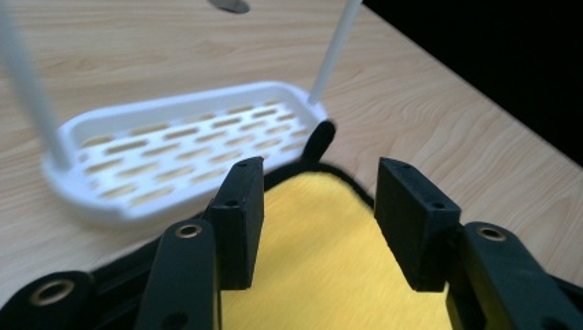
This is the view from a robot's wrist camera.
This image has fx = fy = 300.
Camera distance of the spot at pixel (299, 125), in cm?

Looks like 22.3 centimetres.

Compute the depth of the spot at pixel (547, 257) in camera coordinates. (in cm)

The depth is 23.0 centimetres.

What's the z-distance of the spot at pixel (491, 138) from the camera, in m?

That's 0.329 metres.

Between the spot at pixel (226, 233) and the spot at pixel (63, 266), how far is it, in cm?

It comes to 10.7 centimetres.

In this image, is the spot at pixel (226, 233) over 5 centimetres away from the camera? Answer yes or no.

yes

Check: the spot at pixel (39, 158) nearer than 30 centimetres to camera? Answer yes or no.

yes

